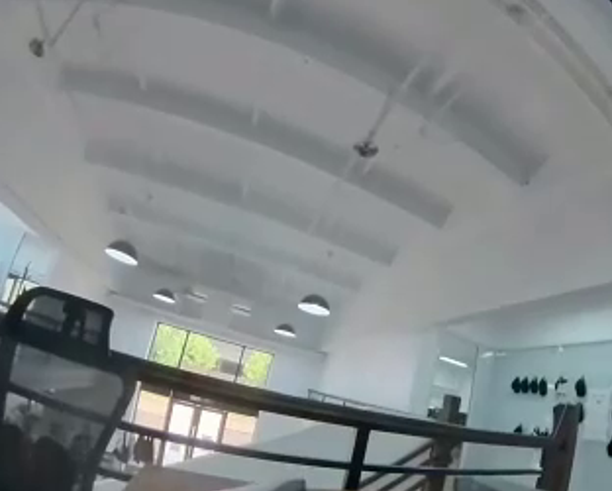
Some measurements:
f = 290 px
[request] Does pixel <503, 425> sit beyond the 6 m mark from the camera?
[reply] No.
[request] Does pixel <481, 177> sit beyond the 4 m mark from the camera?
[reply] No.
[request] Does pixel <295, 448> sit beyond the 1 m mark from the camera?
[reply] Yes.
